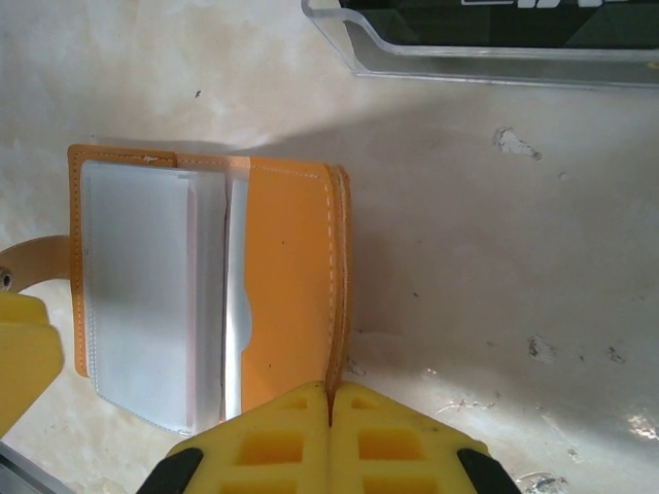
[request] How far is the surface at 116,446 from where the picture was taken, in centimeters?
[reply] 19.3 cm
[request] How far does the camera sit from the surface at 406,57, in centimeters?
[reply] 11.1 cm
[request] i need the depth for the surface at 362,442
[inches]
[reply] 2.8 in
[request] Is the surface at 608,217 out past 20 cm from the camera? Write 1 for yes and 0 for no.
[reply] 0
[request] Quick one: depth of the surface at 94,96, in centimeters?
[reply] 16.8 cm
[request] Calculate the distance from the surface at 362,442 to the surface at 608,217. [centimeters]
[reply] 7.7 cm
